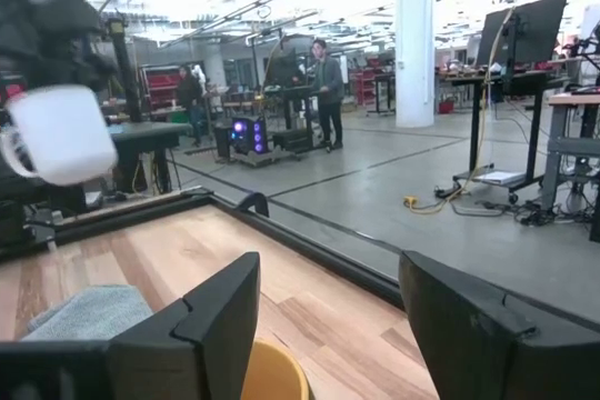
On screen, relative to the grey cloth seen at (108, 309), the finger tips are higher.
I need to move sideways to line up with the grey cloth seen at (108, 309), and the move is 0.22 m to the left.
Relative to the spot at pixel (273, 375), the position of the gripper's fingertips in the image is higher.
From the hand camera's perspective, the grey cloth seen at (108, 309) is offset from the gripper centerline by 0.19 m down.
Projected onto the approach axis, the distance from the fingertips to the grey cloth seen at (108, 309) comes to 0.23 m.
